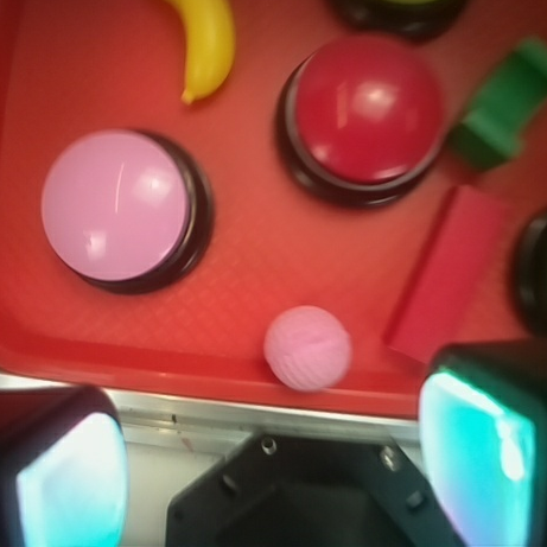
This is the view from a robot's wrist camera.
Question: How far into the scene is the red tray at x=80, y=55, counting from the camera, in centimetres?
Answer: 21.1cm

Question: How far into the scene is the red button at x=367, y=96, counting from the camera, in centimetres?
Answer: 17.8cm

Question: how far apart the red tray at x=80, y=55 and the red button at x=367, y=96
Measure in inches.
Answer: 6.3in

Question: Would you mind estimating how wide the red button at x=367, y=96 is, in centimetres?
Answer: 7.0cm

